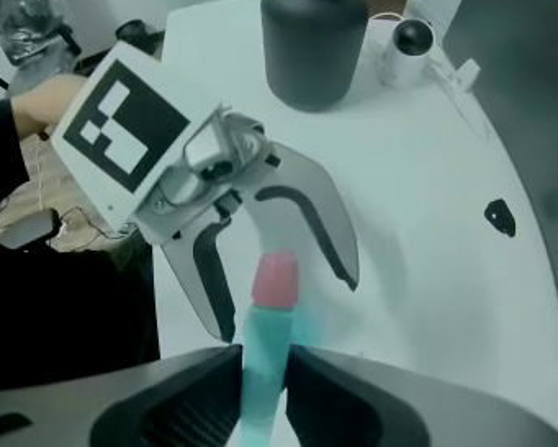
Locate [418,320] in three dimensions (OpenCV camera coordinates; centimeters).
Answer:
(17.3, 11.8, 27.4)

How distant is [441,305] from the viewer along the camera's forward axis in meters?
0.278

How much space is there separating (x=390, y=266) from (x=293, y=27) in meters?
0.306

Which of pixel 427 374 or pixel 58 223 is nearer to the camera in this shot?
pixel 427 374

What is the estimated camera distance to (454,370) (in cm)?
25.2

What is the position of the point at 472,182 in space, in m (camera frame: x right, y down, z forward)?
(0.300, -0.064, 0.330)

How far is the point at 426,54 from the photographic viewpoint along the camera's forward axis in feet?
1.054

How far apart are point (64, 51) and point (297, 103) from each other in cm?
181.9

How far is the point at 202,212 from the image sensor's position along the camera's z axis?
154mm

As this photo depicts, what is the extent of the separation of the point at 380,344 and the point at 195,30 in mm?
668

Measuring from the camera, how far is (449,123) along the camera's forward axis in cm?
36.3

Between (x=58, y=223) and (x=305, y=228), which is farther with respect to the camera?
(x=58, y=223)

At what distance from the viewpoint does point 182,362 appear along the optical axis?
83mm

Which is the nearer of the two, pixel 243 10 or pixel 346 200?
pixel 346 200

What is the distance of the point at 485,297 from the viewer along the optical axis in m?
0.279

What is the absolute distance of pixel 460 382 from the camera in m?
0.247

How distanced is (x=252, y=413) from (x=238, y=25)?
62.4cm

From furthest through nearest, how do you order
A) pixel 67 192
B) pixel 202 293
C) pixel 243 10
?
pixel 67 192 → pixel 243 10 → pixel 202 293

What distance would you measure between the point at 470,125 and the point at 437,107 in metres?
0.068

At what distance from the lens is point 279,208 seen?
319 millimetres

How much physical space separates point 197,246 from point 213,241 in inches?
0.56

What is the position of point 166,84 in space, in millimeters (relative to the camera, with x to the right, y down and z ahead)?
(-55, -69, 105)

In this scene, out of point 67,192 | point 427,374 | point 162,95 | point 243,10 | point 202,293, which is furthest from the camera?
point 67,192
